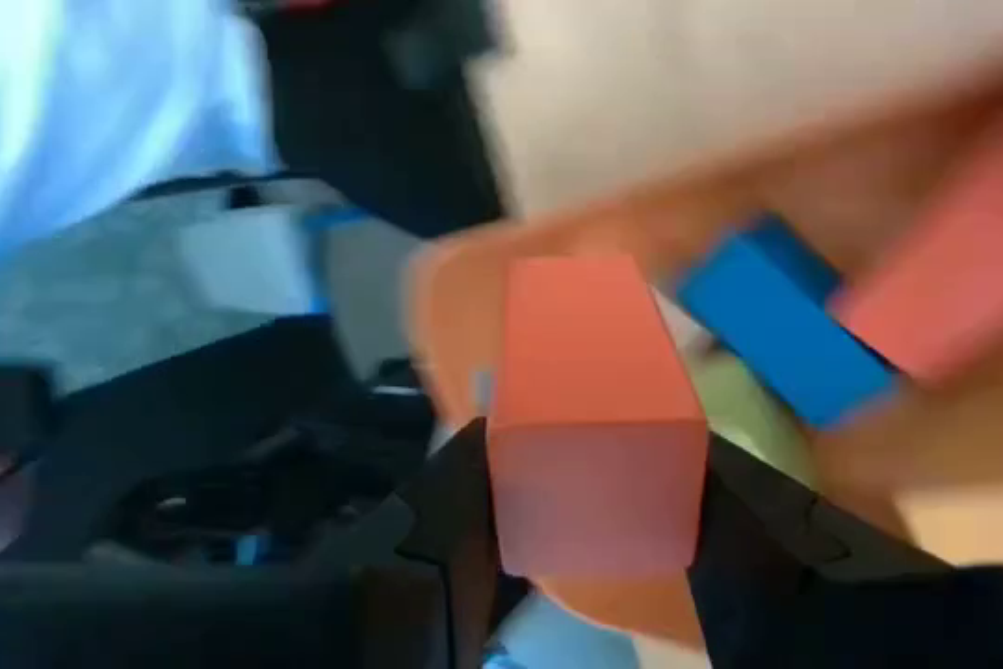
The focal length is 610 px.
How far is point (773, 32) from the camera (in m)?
0.176
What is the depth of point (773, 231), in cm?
18.6
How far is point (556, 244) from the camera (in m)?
0.208
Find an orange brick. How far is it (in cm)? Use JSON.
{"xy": [595, 419], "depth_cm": 8.0}
